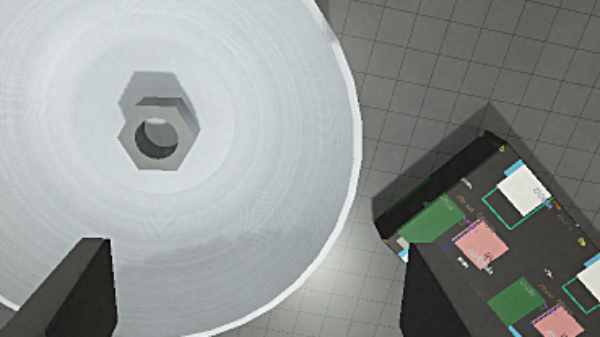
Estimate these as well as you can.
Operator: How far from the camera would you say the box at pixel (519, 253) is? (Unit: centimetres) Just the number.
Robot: 22.0
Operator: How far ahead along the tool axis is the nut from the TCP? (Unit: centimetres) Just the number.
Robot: 11.2
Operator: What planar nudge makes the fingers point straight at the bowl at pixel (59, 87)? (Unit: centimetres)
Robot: left: 9.9, then up: 2.4
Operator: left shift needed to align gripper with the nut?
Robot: yes
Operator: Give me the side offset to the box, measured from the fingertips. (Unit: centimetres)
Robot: right: 13.3
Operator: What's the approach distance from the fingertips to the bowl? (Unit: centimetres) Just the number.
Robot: 11.9
